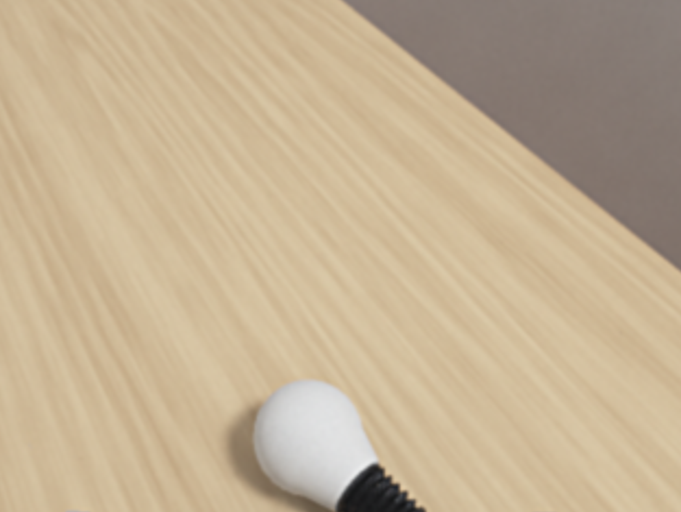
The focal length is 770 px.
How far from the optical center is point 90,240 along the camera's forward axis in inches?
11.17

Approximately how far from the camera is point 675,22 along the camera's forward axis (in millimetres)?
482

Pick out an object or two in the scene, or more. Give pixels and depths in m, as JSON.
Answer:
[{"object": "bulb", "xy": [333, 462], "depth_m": 0.206}]

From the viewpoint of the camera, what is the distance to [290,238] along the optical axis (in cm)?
28.8

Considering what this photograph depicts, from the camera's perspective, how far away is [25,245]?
0.923 feet

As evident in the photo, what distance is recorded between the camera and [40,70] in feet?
1.153

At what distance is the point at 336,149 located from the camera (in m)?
0.321

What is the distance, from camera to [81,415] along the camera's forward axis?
23.8 centimetres
